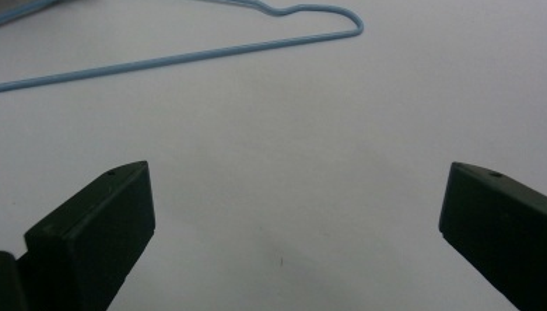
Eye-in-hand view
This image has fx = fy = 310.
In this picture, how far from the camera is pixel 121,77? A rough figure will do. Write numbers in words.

Two hundred thirteen millimetres

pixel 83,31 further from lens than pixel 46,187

Yes

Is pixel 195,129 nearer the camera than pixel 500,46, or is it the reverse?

Pixel 195,129

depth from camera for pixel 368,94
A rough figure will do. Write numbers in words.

Two hundred nineteen millimetres

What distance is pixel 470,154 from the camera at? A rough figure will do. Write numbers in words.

Two hundred one millimetres

